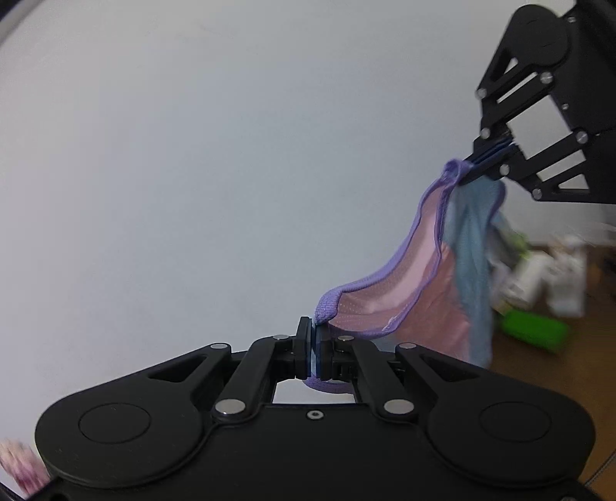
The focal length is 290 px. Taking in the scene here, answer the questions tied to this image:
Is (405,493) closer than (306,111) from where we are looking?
Yes

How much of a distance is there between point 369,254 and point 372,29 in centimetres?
57.2

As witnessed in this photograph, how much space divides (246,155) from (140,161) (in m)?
0.224

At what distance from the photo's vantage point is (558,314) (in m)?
0.397

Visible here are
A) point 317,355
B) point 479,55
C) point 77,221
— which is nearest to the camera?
point 317,355

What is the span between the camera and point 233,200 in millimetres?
530

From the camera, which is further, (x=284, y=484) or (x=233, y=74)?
(x=233, y=74)

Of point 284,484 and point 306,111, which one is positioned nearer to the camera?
point 284,484

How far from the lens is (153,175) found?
494mm

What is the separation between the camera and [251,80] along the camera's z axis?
51.7 cm

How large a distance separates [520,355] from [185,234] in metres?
0.687

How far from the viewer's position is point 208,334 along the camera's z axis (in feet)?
1.772

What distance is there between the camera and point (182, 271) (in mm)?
521

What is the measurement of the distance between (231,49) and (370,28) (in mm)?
352

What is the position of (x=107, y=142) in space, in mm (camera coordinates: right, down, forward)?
(-448, -240, 462)

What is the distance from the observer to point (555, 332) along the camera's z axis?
1.227 feet

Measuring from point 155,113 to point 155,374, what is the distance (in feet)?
1.977

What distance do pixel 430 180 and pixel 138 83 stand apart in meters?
0.703

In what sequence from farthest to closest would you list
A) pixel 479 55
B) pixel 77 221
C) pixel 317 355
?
pixel 479 55, pixel 77 221, pixel 317 355

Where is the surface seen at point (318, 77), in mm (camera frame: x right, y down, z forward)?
(7, -383, 542)

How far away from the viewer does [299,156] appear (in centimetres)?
54.8

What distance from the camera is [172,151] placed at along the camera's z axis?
498mm

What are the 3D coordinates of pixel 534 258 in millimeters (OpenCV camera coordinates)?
(459, 10, 472)
